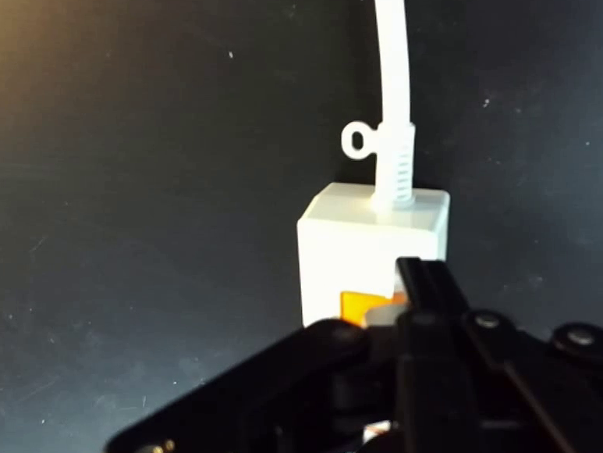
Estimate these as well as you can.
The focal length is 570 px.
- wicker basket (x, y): not in this picture
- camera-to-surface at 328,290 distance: 21.3 centimetres
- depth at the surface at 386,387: 12.3 centimetres
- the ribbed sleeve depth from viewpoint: 20.2 centimetres
